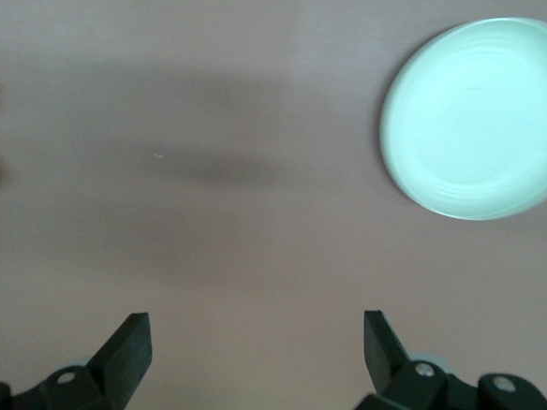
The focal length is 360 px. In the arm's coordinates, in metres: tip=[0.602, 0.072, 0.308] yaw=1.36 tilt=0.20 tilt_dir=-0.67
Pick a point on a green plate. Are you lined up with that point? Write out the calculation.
Green plate: pixel (480, 128)
Going straight down, the gripper lands at: (291, 164)
Error right in the picture ≈ 0.223 m
Error up in the picture ≈ 0.045 m
Picture right, in the arm's axes = (cos(yaw), sin(yaw)) = (cos(1.36), sin(1.36)) = (0.209, 0.978)
Picture up, in the arm's axes = (-sin(yaw), cos(yaw)) = (-0.978, 0.209)
Move = error right × picture right + error up × picture up = 0.223 × (0.209, 0.978) + 0.045 × (-0.978, 0.209) = (0.003, 0.227) m
New position = tip + move = (0.602, 0.072) + (0.003, 0.227) = (0.605, 0.299) m
Length of the move = √(0.003² + 0.227²) = 0.227 m
Lined up (within 0.02 m)? 0.227 ≥ 0.02, so no
